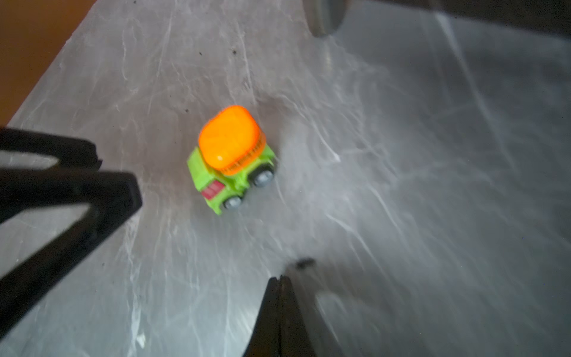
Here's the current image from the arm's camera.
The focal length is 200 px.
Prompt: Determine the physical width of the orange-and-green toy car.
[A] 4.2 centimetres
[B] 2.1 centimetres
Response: A

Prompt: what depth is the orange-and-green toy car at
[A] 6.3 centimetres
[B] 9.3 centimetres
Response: B

